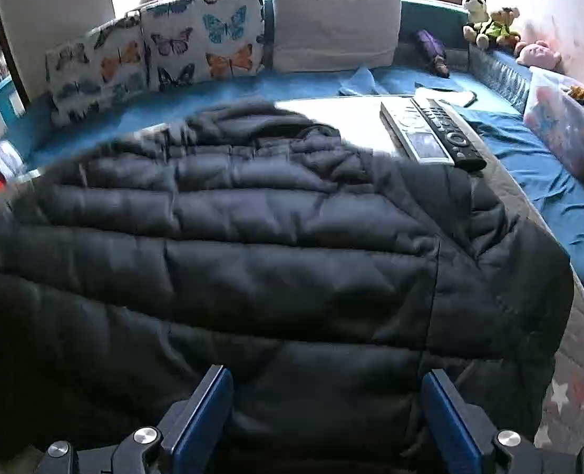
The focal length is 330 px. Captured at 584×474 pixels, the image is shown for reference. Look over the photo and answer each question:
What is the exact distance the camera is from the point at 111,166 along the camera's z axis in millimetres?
219

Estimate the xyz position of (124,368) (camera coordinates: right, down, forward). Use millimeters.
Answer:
(-74, 54, 120)

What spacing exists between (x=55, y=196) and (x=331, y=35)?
138.3 cm

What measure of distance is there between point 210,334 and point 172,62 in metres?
1.535

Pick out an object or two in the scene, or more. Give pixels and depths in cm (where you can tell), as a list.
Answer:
- jacket [270,257]: 14.0 cm
- clear bag [571,126]

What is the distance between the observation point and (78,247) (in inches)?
6.26

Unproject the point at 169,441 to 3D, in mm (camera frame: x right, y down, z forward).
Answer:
(-32, 48, 65)

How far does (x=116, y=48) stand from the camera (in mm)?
1215

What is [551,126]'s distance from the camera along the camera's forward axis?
772 mm

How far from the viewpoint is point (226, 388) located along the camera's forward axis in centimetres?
10.1

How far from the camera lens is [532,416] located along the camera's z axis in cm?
9.3

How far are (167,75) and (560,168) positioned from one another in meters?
1.602

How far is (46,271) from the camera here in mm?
151

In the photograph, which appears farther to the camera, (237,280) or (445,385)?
(237,280)

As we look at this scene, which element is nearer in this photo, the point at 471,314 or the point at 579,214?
the point at 471,314

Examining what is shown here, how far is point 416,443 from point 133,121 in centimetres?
138.1

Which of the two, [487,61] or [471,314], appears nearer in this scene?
[471,314]

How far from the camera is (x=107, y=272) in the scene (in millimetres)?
147
